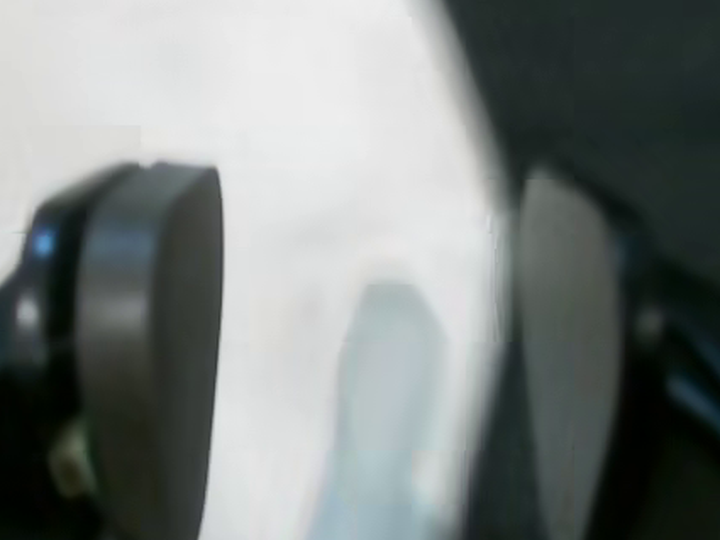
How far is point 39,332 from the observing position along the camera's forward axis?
8.2cm

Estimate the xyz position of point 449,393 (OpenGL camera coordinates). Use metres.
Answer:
(0.019, -0.027, -0.198)

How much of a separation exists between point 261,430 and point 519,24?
0.103 m

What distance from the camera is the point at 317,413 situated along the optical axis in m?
0.203

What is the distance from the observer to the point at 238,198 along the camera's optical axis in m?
0.204

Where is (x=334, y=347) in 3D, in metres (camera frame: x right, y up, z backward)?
(-0.006, -0.017, -0.202)

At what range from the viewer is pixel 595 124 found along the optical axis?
0.620 ft

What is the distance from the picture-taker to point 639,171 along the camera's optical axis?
18.7 centimetres

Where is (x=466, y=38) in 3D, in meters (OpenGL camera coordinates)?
(0.022, 0.048, -0.194)

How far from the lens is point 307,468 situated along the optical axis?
204mm

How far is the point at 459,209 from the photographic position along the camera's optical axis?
196 mm

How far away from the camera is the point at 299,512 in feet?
0.672

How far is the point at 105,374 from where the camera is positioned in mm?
83

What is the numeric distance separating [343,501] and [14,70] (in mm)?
122
